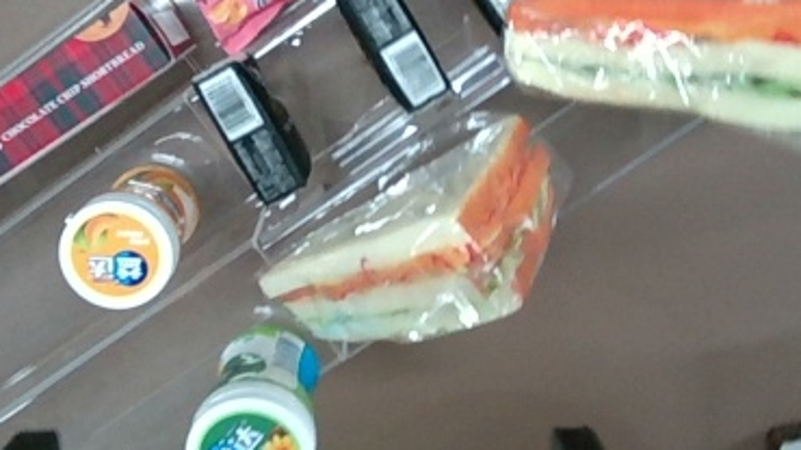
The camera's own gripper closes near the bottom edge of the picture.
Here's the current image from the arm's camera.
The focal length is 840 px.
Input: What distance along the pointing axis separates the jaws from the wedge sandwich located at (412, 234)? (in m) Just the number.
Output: 0.171
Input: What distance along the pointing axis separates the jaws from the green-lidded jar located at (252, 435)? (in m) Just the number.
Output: 0.186
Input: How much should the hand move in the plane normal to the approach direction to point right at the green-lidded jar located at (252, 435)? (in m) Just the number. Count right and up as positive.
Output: [-0.040, -0.092]
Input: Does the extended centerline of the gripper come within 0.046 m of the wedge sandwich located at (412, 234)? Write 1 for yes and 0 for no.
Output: 1
